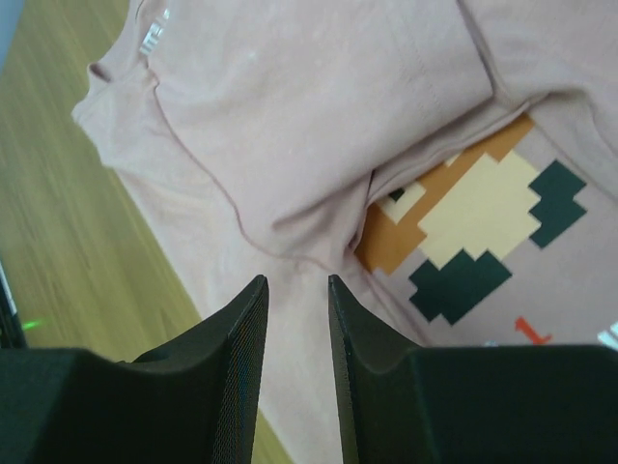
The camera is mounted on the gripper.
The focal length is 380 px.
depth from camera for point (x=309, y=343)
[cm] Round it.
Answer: 20 centimeters
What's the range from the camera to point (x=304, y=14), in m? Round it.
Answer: 0.17 meters
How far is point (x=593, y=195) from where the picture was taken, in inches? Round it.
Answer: 5 inches
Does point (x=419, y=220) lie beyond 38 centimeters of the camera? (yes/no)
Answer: no
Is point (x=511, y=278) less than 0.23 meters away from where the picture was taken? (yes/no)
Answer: yes
